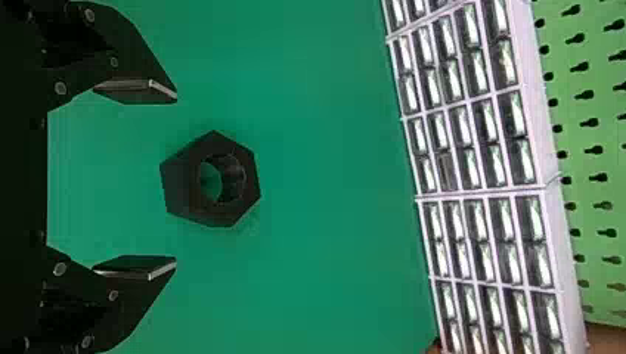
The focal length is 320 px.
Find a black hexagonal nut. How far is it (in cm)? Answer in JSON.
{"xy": [214, 149], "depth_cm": 31.6}
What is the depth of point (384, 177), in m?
0.587
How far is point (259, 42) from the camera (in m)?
0.424
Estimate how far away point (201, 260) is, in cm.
33.9
